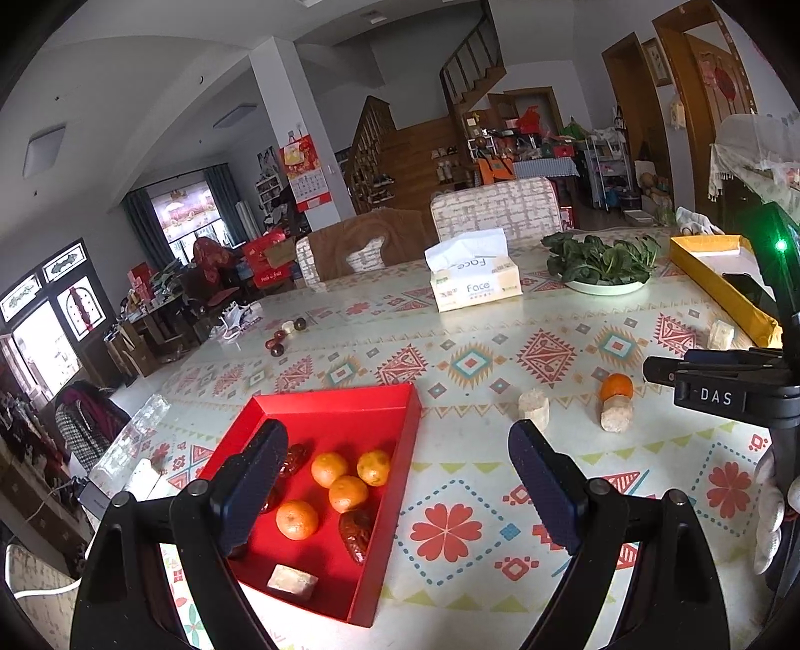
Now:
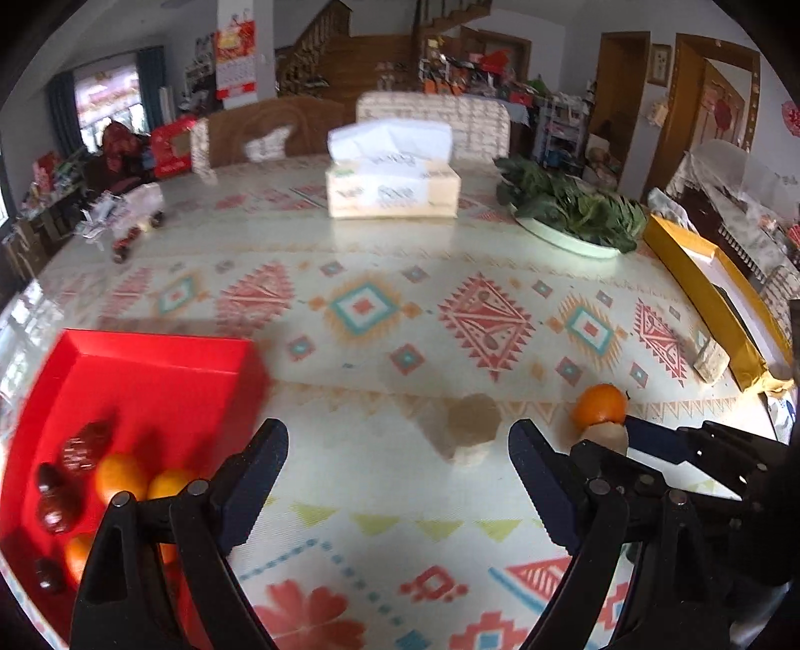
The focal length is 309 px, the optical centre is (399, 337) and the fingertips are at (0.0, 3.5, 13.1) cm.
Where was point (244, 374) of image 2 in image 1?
[410, 406]
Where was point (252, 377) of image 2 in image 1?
[415, 406]
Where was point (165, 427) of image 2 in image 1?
[356, 442]
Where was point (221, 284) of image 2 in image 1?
[374, 363]
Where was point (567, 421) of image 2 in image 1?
[598, 401]
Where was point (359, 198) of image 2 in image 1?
[455, 295]
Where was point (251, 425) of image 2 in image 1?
[416, 431]
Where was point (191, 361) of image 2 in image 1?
[371, 404]
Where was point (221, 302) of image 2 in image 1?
[379, 373]
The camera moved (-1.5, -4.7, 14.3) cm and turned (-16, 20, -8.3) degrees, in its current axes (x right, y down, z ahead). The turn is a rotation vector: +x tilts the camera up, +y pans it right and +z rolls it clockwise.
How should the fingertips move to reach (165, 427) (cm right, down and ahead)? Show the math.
Same point in image 1: (356, 442)
Lens distortion: too large to triangulate
Estimated depth ~ 14.6 cm
Right of the camera ~ -14.6 cm
Down from the camera ~ 5.7 cm
From the fingertips = (right, down, depth) - fingertips = (-14.6, 5.7, 14.6) - (0.0, 3.5, 13.1) = (-14.6, 2.2, 1.5) cm
Would the fingertips close on that exact spot? no
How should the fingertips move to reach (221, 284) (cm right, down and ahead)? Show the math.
Same point in image 1: (374, 363)
Lens distortion: too large to triangulate
Estimated depth ~ 24.3 cm
Right of the camera ~ -16.1 cm
Down from the camera ~ -4.8 cm
From the fingertips = (right, down, depth) - fingertips = (-16.1, -4.8, 24.3) - (0.0, 3.5, 13.1) = (-16.1, -8.3, 11.2) cm
Would the fingertips close on that exact spot? no
